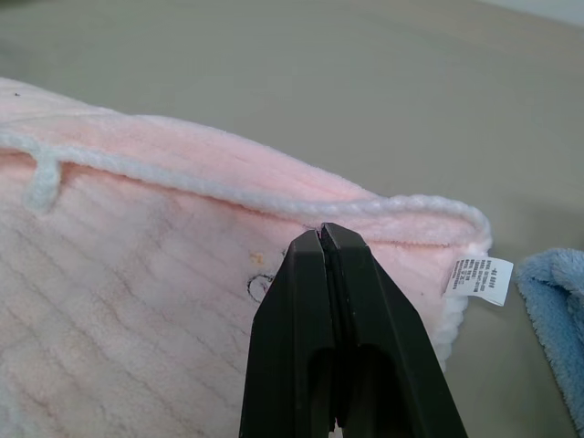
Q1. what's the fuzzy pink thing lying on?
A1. it's lying on a plain grayish surface.

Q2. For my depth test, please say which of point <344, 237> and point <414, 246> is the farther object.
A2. point <414, 246>

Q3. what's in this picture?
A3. a black gripper is over a fluffy pink cloth with a light trim and a white tag, with part of a fuzzy blue cloth off to the right.

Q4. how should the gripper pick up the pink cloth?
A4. pinch a fold or the raised trimmed edge between the jaws, then lift it gently.

